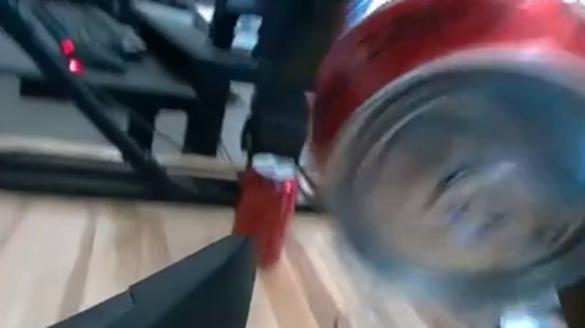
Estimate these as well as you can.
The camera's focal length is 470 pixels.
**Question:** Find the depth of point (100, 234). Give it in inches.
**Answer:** 23.3

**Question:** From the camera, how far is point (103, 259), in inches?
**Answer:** 21.5

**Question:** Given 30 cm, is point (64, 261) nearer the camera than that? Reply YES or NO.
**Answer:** NO

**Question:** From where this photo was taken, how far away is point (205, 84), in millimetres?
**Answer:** 1027

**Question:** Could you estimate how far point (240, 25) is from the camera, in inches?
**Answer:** 9.2

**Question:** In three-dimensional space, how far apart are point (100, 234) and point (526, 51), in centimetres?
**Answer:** 59.1

